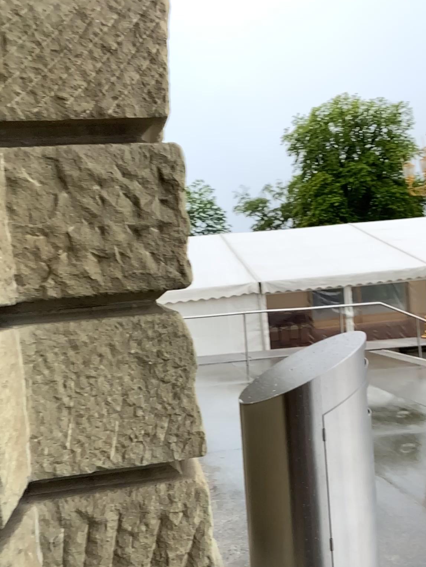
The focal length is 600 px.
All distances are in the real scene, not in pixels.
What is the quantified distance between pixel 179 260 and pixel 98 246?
0.24 m

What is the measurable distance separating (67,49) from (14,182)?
0.41m

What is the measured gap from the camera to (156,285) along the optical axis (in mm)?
1776

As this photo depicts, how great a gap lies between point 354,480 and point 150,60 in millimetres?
1555

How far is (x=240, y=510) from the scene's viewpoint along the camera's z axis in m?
4.04

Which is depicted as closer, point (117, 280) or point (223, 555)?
point (117, 280)

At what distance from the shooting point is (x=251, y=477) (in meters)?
2.18

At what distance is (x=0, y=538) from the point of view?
4.59 feet

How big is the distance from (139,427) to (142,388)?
115 mm

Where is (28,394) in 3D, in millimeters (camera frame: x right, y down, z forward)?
(-521, 314, 1693)

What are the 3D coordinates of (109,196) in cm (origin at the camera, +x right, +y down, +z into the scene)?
(-30, -25, 174)

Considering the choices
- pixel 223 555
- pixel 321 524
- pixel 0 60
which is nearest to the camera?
pixel 0 60

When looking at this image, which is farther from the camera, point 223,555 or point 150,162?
point 223,555

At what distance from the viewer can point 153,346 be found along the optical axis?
69.7 inches

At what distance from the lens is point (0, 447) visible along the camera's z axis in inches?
53.8

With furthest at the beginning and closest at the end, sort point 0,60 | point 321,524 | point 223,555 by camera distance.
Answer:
point 223,555 → point 321,524 → point 0,60

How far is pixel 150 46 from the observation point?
177 cm

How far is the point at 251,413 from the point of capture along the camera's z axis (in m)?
2.18

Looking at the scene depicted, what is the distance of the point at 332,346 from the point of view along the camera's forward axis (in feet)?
7.28

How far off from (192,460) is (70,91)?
1.14 m

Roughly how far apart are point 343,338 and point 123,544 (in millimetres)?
1053

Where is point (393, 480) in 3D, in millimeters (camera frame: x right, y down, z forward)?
(1263, 1379, 4081)

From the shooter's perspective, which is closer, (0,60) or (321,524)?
(0,60)
